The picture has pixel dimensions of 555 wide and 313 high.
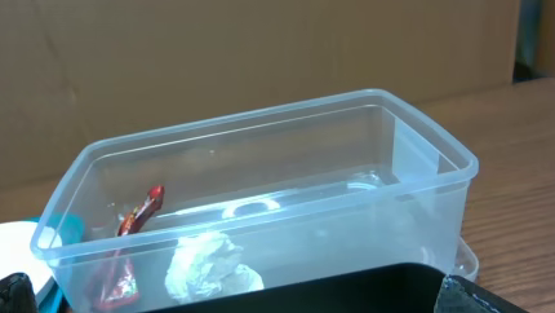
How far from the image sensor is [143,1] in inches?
20.60

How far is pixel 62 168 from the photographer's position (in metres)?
0.603

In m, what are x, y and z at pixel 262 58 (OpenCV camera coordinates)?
(-0.022, -0.139, 0.593)

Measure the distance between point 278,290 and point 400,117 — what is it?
202 millimetres

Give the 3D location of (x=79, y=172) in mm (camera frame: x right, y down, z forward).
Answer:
(-182, 15, 368)

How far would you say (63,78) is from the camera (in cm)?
54.4

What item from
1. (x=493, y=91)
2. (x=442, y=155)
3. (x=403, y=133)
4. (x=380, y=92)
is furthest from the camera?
(x=493, y=91)

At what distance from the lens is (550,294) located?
324 mm

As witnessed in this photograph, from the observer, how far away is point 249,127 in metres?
0.440

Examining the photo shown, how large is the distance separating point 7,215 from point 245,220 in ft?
1.347

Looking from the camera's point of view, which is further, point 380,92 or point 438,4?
point 438,4

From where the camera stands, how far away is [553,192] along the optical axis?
432mm

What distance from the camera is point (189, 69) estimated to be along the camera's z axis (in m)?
0.576

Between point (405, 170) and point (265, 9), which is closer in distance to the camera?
point (405, 170)

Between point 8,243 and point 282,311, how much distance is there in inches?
12.65

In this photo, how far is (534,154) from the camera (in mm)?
497

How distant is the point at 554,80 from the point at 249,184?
522 millimetres

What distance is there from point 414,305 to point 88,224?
276 millimetres

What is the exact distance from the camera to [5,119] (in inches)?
21.70

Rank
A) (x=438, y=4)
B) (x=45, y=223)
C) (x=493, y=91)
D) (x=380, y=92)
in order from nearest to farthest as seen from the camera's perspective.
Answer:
(x=45, y=223) < (x=380, y=92) < (x=438, y=4) < (x=493, y=91)

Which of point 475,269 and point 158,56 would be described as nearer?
point 475,269

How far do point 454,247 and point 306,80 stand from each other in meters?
0.355

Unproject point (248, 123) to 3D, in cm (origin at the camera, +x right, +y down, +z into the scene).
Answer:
(-3.1, -3.5, 43.8)
